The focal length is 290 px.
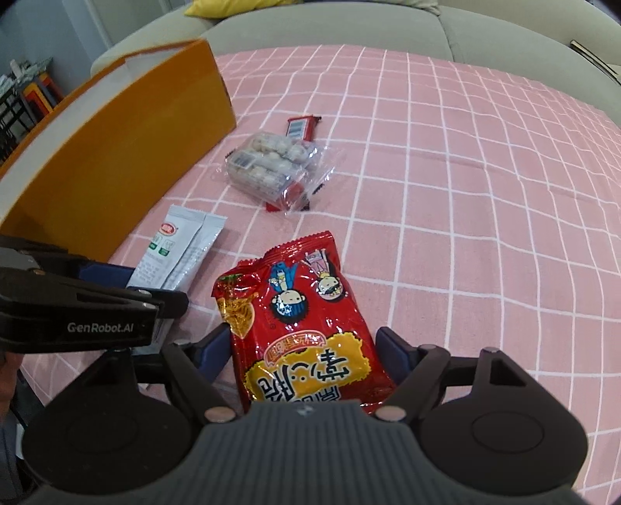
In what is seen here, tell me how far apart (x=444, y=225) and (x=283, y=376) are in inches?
6.19

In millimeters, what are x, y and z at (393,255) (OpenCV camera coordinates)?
(59, -4, 194)

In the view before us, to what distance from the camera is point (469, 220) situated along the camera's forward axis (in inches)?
7.77

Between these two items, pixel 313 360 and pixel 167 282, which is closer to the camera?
pixel 313 360

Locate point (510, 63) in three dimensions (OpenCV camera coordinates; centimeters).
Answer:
(39.9, -39.0, 36.1)

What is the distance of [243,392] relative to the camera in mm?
120

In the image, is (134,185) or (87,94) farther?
(87,94)

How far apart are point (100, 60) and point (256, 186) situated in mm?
902

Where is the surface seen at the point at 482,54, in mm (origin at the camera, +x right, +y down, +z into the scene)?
(343, -407, 381)

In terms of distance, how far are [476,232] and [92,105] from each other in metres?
0.486

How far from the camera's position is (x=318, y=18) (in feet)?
1.636

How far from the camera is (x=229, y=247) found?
8.53 inches

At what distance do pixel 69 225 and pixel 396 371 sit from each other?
25.6cm

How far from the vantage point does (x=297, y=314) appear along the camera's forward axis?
13.5cm

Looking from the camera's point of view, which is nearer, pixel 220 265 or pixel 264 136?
pixel 220 265

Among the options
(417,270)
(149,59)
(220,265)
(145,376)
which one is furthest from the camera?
(149,59)

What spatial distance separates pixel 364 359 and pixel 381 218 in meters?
0.119

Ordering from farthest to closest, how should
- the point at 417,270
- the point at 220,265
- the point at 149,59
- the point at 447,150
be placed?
the point at 149,59
the point at 447,150
the point at 220,265
the point at 417,270

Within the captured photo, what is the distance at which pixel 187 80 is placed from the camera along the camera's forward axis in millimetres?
214

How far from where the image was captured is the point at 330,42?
0.426 metres

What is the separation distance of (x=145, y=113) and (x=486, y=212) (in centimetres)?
29.6

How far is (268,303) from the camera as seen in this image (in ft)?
0.454

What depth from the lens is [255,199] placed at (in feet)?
0.778
